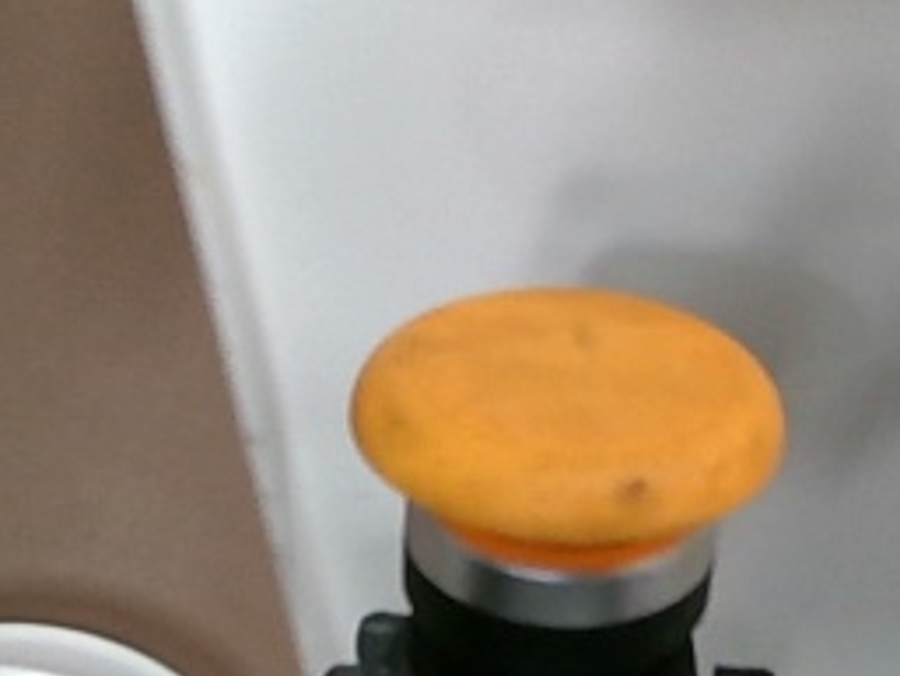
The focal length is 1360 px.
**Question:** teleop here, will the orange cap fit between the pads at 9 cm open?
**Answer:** yes

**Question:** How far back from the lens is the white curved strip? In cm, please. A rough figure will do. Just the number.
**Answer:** 47

